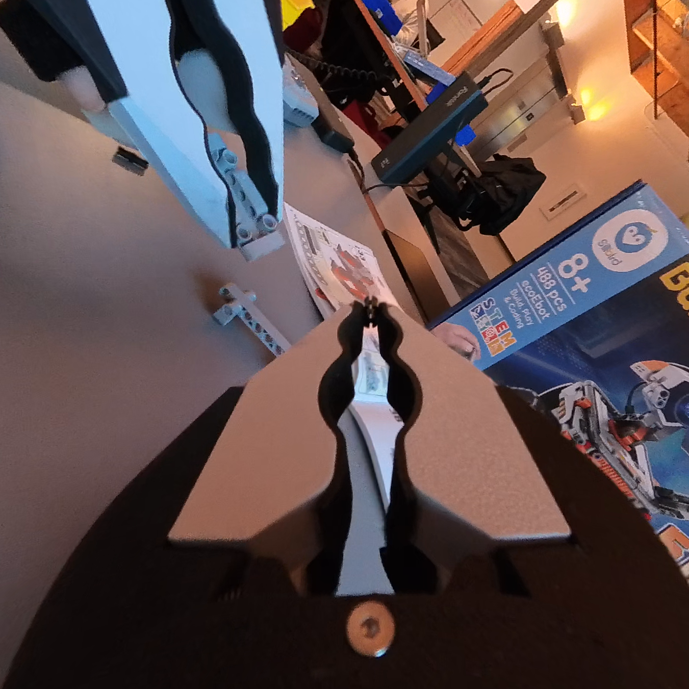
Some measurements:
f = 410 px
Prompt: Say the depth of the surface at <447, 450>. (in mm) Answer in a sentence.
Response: The surface at <447, 450> is at a depth of 78 mm.

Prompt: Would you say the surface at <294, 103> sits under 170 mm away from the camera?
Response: no

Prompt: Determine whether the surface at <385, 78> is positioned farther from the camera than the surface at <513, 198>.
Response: no

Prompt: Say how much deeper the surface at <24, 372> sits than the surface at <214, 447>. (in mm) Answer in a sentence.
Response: The depth of the surface at <24, 372> exceeds that of the surface at <214, 447> by 67 mm.

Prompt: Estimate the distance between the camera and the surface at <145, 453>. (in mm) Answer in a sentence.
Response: Seen from the camera, the surface at <145, 453> lies at a depth of 163 mm.

